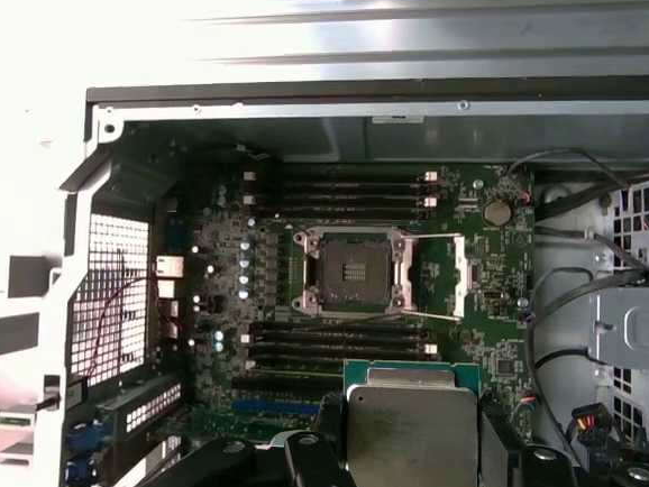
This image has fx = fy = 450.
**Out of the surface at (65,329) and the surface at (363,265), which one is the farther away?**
the surface at (363,265)

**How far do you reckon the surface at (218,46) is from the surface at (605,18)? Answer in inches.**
approximately 13 inches

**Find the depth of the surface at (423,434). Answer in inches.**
approximately 6 inches

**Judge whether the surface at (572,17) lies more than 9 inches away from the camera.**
yes

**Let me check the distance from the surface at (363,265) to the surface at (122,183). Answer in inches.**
approximately 8 inches

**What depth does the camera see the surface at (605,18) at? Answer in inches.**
approximately 14 inches

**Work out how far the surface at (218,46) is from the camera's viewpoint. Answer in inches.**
approximately 16 inches

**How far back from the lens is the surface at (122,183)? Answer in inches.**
approximately 11 inches

